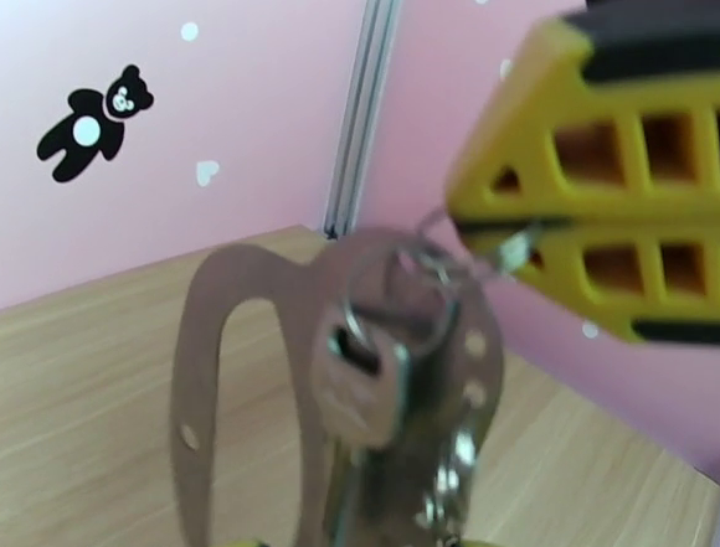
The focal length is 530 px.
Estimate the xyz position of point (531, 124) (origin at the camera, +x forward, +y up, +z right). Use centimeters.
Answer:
(6.6, 2.0, 2.3)

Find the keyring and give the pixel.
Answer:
[193,416]

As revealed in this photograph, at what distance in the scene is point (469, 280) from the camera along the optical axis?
0.082 metres

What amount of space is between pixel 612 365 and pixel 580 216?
1.954 feet

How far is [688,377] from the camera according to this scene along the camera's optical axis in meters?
0.513

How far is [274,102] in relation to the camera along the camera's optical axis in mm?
672

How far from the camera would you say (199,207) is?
2.139 ft

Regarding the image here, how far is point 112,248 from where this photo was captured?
0.573 m

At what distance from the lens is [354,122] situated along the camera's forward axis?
0.772 metres

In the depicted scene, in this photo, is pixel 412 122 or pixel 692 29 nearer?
pixel 692 29

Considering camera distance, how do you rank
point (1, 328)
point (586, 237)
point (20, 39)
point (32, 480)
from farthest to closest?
1. point (1, 328)
2. point (20, 39)
3. point (32, 480)
4. point (586, 237)

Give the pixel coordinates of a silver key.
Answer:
(378, 396)

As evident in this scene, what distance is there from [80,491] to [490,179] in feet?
1.217

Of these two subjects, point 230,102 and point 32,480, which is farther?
point 230,102

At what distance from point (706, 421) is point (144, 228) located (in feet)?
2.388

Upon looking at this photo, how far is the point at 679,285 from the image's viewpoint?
0.068m

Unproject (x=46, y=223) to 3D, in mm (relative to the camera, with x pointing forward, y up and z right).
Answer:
(493, 60, -345)

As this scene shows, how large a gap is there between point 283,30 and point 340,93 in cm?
15.2

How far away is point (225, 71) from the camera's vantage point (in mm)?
592
